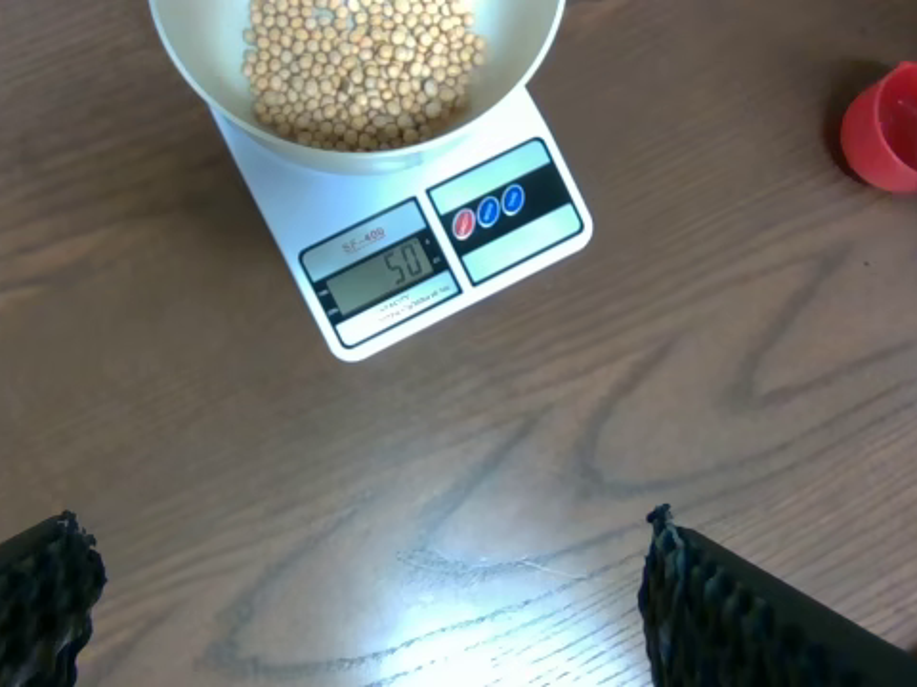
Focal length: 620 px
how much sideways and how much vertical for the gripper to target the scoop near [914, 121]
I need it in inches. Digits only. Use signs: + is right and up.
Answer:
(11.6, 1.3)
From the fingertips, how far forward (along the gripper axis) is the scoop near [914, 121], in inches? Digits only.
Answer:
11.3
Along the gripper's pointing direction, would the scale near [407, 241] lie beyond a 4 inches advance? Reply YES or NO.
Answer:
YES.
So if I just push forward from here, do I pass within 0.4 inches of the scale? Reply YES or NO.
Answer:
NO.
